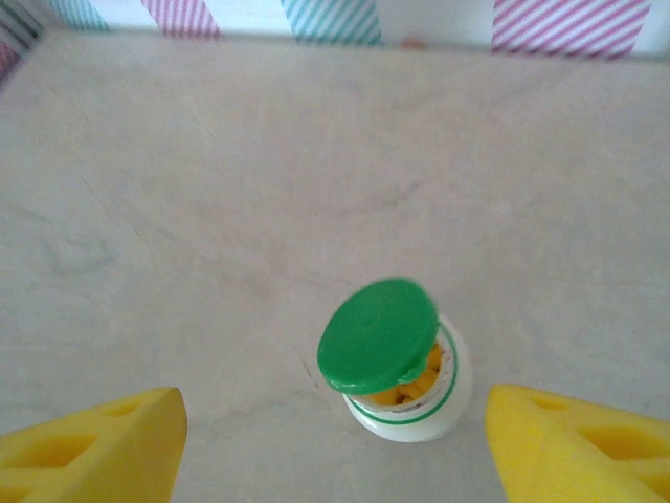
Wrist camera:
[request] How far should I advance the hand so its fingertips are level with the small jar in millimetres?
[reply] 19 mm
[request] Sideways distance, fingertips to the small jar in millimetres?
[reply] 16 mm right
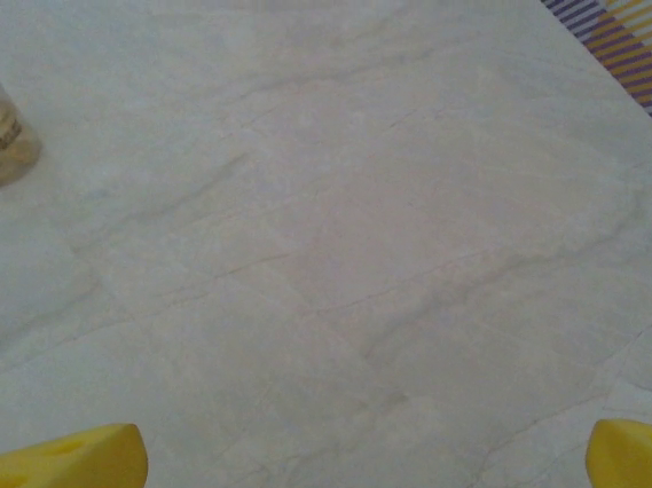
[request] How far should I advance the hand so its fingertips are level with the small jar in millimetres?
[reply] 156 mm
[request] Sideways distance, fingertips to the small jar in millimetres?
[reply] 169 mm left
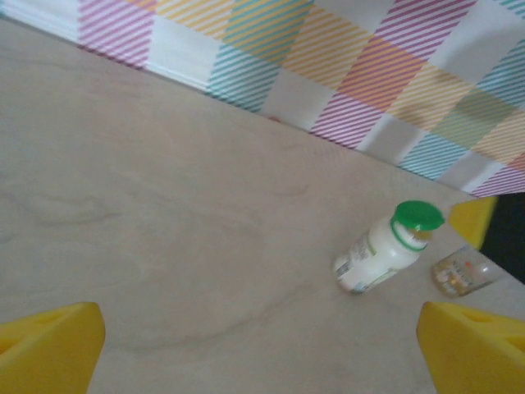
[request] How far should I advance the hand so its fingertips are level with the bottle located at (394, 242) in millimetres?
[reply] 176 mm
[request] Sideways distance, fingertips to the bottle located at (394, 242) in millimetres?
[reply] 124 mm right
